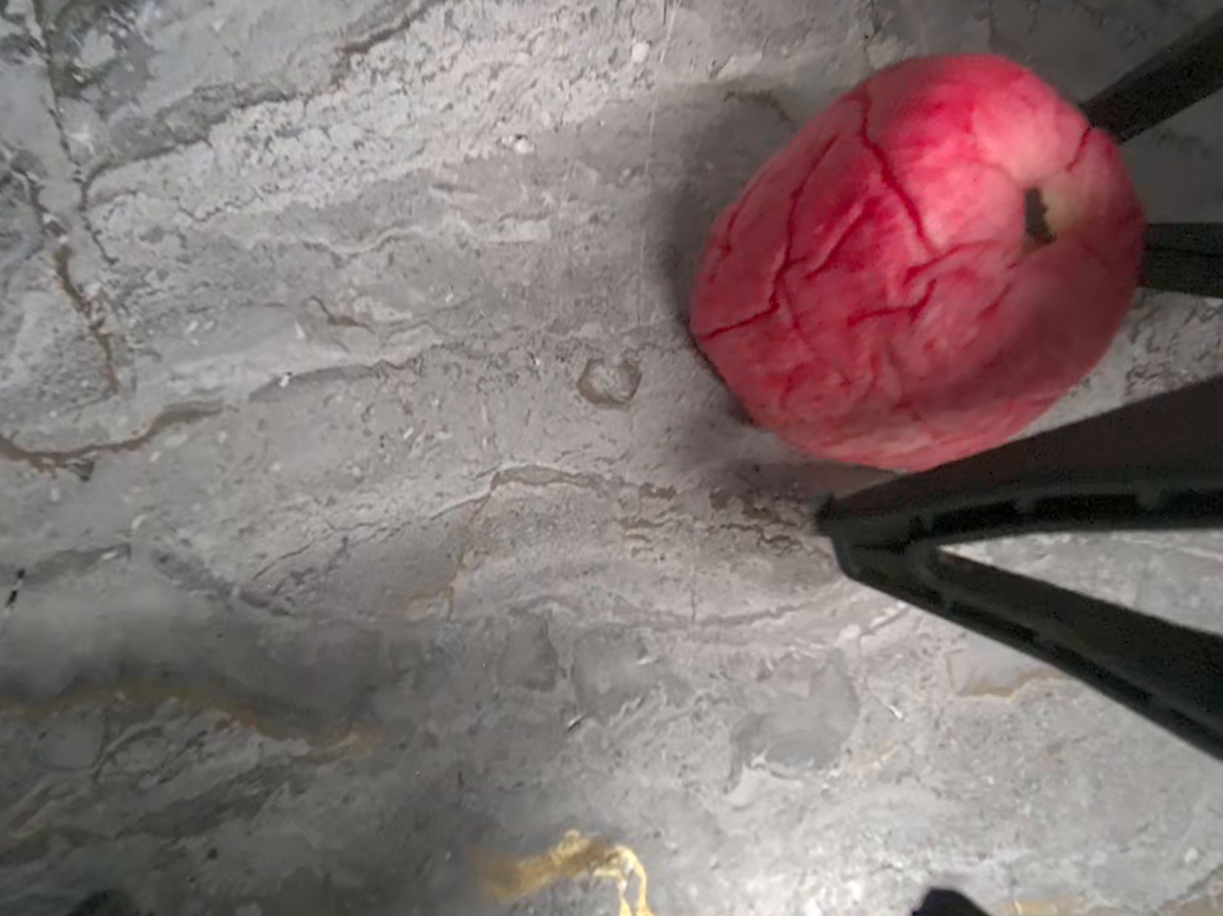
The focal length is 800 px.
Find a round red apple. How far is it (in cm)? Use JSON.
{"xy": [922, 260], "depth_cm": 12.6}
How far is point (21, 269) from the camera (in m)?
0.15
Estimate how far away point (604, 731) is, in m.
0.16
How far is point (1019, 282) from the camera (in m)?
0.13
